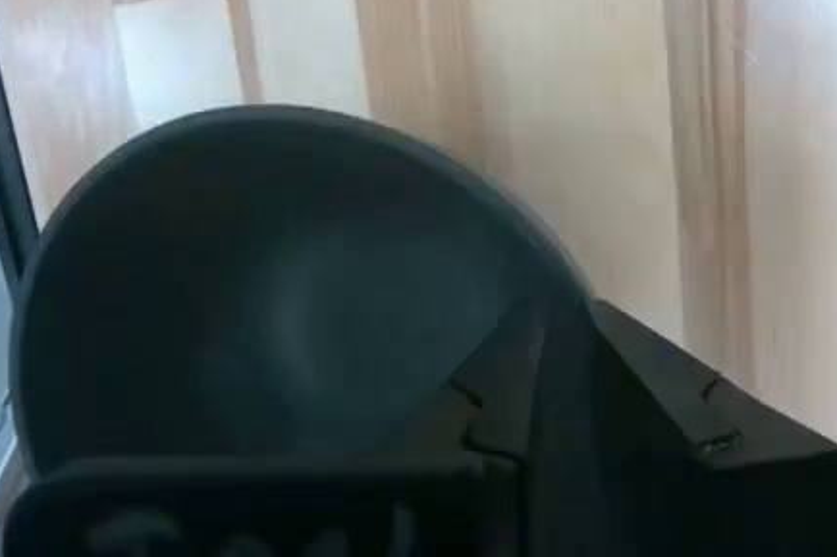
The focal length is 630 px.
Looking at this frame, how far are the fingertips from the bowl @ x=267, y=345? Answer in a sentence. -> The distance from the fingertips to the bowl @ x=267, y=345 is 10.5 centimetres.
